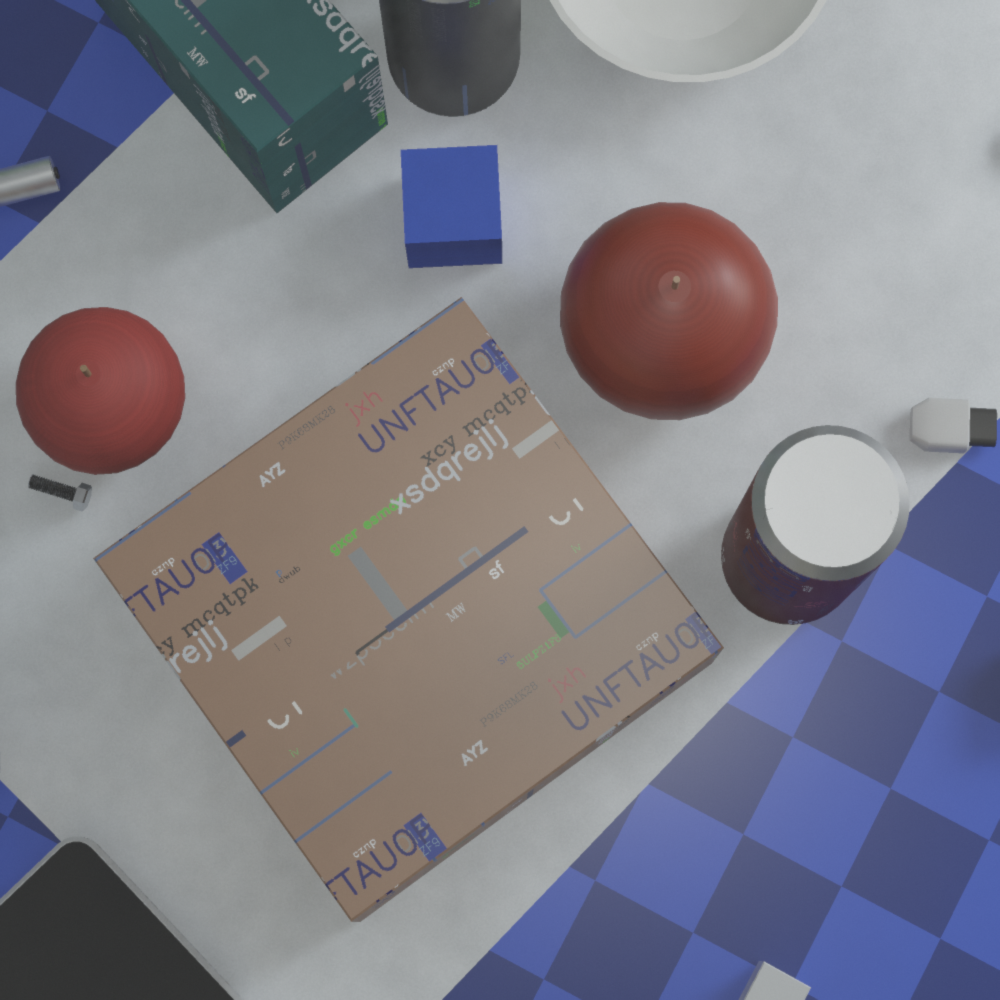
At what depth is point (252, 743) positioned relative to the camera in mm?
912

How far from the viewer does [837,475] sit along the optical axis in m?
0.85

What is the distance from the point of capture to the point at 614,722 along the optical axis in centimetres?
91.3

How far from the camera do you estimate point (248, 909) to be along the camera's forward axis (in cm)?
95.9

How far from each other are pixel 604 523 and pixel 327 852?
155 millimetres

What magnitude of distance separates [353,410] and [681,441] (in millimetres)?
137

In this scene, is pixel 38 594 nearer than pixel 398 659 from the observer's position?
No

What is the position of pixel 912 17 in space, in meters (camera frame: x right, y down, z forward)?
(0.165, -0.193, 1.017)

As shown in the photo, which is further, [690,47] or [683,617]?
[690,47]

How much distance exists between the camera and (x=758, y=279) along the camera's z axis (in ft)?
3.07

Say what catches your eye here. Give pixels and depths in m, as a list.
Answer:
- box (409, 609): 0.920 m
- block (451, 206): 0.966 m

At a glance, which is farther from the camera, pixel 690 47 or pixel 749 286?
pixel 690 47

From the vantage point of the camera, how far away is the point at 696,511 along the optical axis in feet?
3.23

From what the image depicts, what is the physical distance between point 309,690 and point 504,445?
114mm

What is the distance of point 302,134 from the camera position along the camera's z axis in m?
0.94

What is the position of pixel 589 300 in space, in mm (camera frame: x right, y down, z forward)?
(33, -73, 932)

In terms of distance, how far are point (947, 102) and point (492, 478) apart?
0.819 ft

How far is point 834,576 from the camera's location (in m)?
0.85
